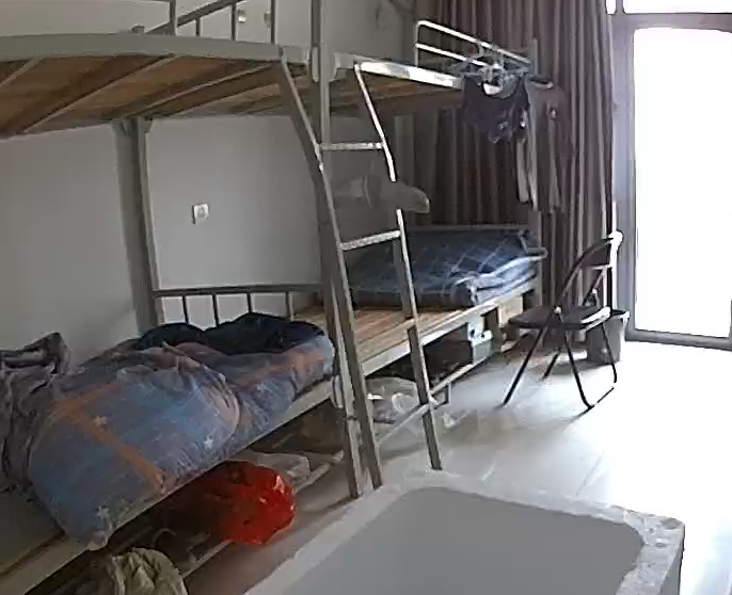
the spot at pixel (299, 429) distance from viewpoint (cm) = 261
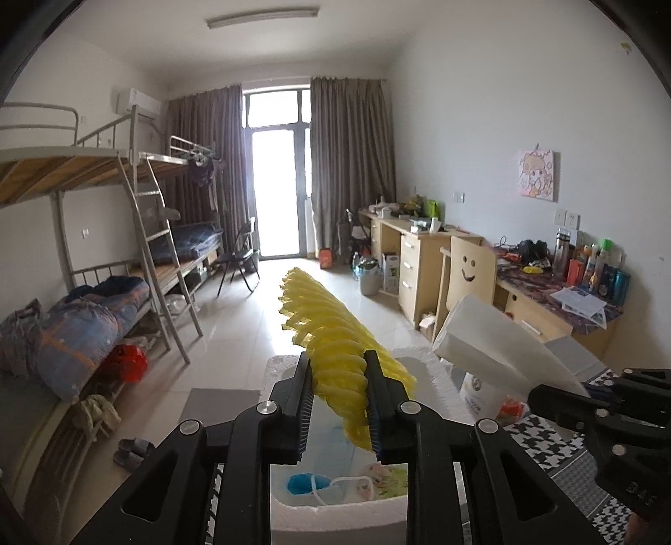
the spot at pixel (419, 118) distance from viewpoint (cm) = 237
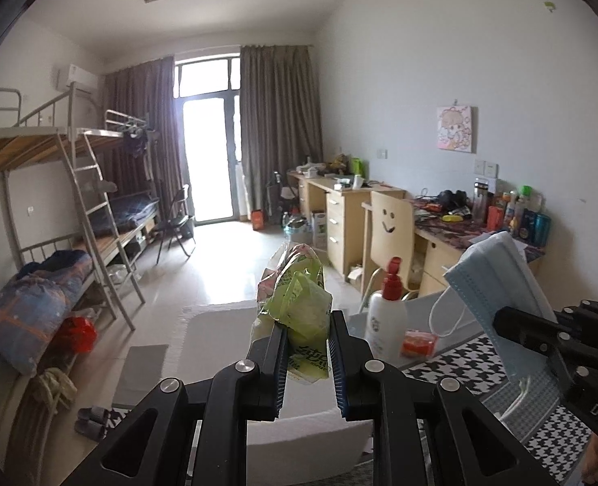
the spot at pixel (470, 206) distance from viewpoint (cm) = 115
